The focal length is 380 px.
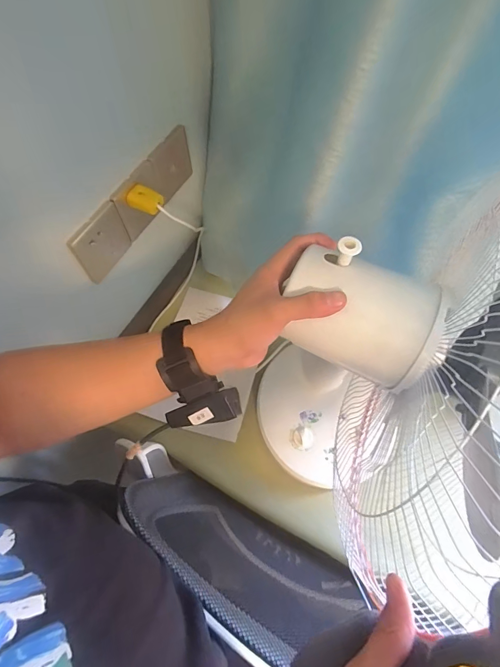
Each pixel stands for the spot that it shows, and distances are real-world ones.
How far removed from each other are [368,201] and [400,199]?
0.04 metres

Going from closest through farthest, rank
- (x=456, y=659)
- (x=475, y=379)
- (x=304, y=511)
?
1. (x=456, y=659)
2. (x=475, y=379)
3. (x=304, y=511)

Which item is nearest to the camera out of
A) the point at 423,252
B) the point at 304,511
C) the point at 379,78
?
the point at 379,78

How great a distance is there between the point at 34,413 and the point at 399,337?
1.051ft

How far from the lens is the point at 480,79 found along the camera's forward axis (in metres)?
0.37

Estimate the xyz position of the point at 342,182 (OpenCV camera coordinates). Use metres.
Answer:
(0.118, -0.192, 0.478)

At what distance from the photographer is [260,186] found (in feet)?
1.86

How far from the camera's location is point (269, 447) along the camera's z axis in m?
0.61

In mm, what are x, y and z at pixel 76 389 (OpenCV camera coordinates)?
(-156, 50, 337)

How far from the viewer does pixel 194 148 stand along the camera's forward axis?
600 mm

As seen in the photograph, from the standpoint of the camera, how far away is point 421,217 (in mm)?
490

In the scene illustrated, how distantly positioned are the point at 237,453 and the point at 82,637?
0.39 m

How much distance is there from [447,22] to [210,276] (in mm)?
503

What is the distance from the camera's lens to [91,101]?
32.9 cm

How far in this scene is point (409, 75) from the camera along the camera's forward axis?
0.37 metres

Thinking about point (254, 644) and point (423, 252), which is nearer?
point (254, 644)

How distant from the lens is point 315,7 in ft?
1.18

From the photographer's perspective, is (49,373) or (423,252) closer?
(49,373)

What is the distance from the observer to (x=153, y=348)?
34.4cm

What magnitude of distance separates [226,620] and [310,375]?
365 mm

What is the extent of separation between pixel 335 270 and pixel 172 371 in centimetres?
16.8

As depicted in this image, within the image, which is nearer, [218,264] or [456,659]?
[456,659]

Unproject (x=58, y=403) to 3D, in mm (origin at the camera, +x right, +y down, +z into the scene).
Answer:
(-171, 62, 334)
